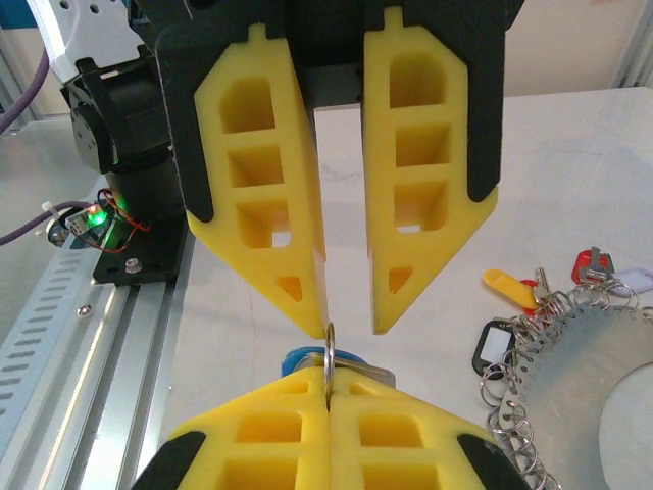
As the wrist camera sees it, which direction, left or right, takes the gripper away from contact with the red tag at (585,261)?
Left.
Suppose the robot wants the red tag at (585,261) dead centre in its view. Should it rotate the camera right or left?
Right.
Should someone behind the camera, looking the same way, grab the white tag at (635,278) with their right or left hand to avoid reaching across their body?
Right.
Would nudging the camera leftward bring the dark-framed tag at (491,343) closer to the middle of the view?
No.
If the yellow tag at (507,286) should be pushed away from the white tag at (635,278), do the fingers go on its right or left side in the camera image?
Right.
